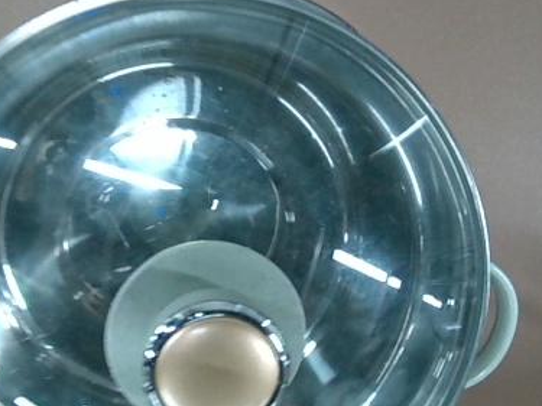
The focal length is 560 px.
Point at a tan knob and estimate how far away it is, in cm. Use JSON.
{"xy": [216, 369], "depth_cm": 16.4}
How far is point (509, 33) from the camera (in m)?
0.346
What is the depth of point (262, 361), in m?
0.165
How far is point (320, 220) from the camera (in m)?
0.268
